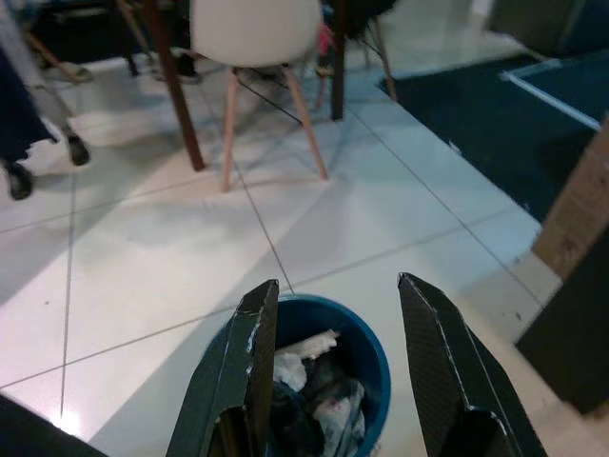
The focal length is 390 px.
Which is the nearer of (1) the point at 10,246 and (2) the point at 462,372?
(2) the point at 462,372

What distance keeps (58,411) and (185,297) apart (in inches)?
13.26

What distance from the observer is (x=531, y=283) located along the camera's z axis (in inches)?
39.13

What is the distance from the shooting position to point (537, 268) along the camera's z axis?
40.57 inches

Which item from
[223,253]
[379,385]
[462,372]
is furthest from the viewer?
[223,253]

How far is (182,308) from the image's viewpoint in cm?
94.3

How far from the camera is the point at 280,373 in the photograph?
635 mm

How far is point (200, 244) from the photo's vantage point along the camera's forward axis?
3.549ft

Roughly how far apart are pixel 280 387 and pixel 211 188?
0.785 metres

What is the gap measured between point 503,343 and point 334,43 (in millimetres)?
1048

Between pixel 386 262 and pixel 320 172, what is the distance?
1.297 feet

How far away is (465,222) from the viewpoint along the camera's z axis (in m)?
1.142

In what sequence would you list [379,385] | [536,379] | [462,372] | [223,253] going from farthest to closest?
[223,253], [536,379], [379,385], [462,372]

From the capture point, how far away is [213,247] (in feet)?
3.530

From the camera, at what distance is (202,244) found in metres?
1.082

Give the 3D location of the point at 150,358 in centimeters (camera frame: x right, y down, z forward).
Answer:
(-34.9, 29.2, 86.0)

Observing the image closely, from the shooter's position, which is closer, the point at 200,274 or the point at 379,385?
the point at 379,385

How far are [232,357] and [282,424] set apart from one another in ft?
1.921

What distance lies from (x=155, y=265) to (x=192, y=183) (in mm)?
343

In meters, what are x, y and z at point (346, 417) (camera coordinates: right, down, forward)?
(0.064, 0.311, 0.632)

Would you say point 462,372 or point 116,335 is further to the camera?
point 116,335

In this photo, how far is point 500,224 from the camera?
1.136 metres

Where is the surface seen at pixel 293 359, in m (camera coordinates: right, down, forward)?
(-0.024, 0.220, 0.647)
